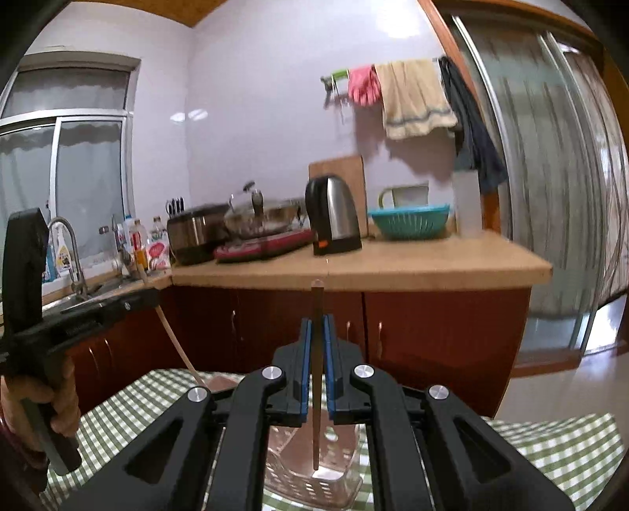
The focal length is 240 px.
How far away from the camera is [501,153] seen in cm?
75.5

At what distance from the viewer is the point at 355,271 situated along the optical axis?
49.3 cm

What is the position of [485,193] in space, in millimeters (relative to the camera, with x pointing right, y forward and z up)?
(613, 686, 260)

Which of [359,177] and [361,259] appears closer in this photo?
[361,259]

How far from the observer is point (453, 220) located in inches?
31.83

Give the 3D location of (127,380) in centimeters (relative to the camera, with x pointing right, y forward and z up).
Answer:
(-65.9, 57.2, -40.1)

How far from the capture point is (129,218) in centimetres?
111.0

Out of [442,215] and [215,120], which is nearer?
[442,215]

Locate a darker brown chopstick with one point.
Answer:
(317, 354)

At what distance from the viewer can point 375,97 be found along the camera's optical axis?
75.4 centimetres

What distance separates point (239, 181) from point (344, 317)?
1.049m

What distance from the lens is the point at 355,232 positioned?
695 mm

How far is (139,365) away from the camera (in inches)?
24.95

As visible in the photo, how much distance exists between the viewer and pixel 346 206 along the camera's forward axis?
671 mm

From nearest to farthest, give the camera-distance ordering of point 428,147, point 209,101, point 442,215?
1. point 442,215
2. point 428,147
3. point 209,101

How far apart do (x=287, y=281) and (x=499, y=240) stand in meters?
0.616

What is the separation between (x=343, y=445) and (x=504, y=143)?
1.203 metres

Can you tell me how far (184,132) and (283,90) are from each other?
86.7cm
